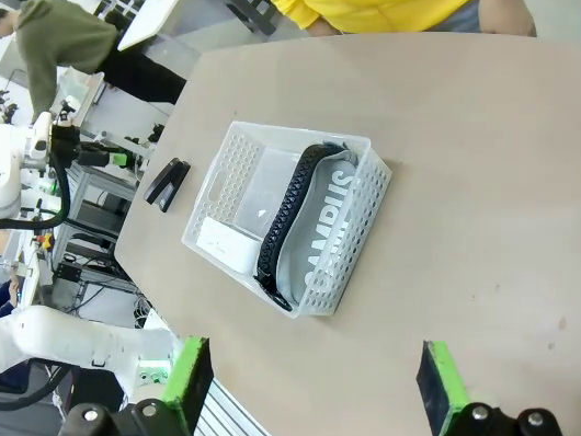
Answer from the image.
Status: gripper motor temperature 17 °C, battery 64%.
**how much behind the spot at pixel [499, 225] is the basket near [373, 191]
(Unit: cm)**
9.2

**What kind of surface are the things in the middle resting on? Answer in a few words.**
A plain beige tabletop

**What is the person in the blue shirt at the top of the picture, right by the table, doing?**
The shirt of the person right by the table at the top is yellow, not blue, and what they are doing can't be seen.

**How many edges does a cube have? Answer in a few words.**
Twelve edges

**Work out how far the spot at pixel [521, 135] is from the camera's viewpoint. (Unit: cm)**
37.5

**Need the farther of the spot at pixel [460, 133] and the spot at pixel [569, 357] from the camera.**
spot at pixel [460, 133]

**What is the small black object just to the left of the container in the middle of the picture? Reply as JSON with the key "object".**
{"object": "stapler"}

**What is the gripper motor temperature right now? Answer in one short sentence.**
The gripper motor temperature is 17 °C.

